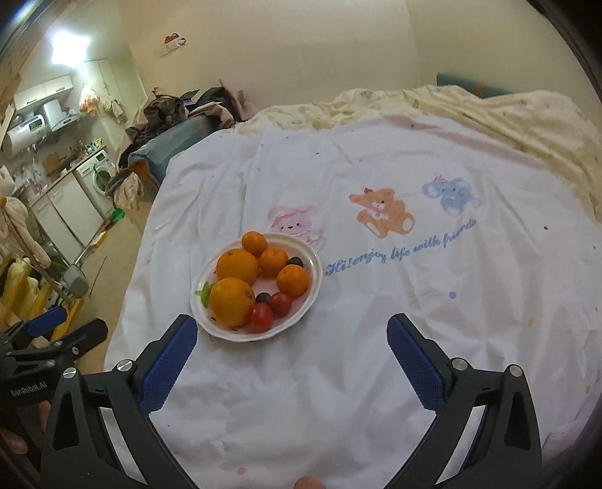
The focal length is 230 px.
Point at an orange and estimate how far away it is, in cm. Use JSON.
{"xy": [237, 262], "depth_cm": 32.3}
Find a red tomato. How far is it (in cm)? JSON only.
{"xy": [262, 316], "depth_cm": 26.7}
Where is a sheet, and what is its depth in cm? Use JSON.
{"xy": [437, 223], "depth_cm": 32.9}
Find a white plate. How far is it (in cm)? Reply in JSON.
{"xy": [291, 245], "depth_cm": 37.1}
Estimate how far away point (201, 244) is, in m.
0.423
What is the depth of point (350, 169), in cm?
50.4
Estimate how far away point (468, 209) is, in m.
0.318
